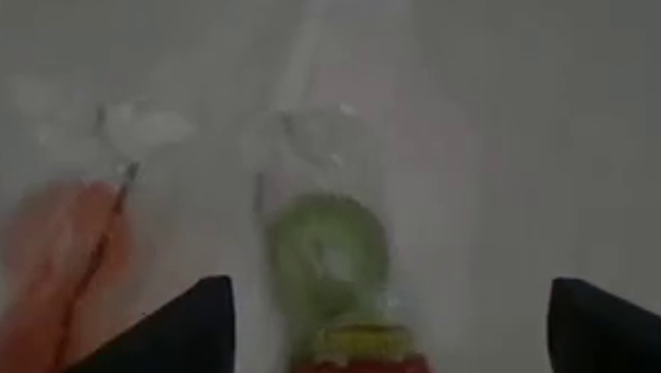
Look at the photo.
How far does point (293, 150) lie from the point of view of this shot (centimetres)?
16.1 centimetres

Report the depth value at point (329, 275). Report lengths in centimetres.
14.0 centimetres

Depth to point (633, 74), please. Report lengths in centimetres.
17.8 centimetres

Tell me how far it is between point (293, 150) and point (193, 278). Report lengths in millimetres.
37 millimetres

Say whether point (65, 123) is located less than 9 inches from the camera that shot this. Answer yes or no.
yes

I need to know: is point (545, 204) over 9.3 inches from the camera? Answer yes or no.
no

